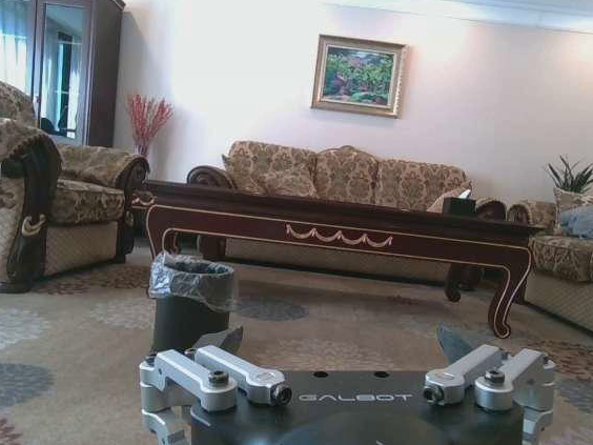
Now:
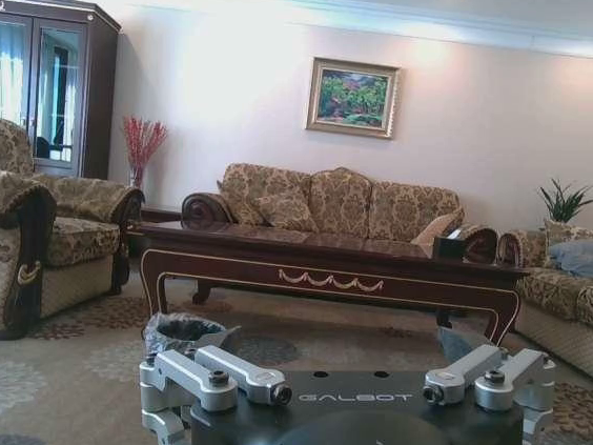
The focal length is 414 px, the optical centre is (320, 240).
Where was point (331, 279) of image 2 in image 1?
[340, 235]
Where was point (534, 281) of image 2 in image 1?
[545, 247]
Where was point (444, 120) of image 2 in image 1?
[450, 98]
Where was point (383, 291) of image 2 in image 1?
[392, 248]
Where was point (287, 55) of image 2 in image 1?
[292, 32]
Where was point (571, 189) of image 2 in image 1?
[579, 166]
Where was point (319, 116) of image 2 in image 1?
[324, 94]
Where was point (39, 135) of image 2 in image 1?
[43, 115]
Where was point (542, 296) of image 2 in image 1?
[553, 261]
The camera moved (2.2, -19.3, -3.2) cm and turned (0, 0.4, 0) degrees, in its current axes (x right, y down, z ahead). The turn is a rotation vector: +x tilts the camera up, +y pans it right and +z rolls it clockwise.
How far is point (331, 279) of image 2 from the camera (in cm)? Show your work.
Same point in image 1: (340, 235)
Lens distortion: small
Corrected for the turn = (340, 235) rotated by (0, -0.4, 0) degrees = (337, 235)
Parallax in y = 235 - 279 = -44 px
Pixels from centre = 235 - 240 = -5 px
Depth = (focal length · move down - pixels from centre · move ahead) / parallax = (414 · (-19.3) - (-5) · (-3.2)) / (-44) = (-7990.2 - 16) / (-44) = -8006.2 / (-44) = 182.0 cm
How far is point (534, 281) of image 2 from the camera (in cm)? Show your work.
Same point in image 1: (545, 247)
Lens distortion: small
Corrected for the turn = (545, 247) rotated by (0, -0.4, 0) degrees = (541, 247)
Parallax in y = 247 - 281 = -34 px
Pixels from centre = 247 - 240 = 7 px
Depth = (focal length · move down - pixels from centre · move ahead) / parallax = (414 · (-19.3) - 7 · (-3.2)) / (-34) = (-7990.2 - (-22.4)) / (-34) = -7967.8 / (-34) = 234.3 cm
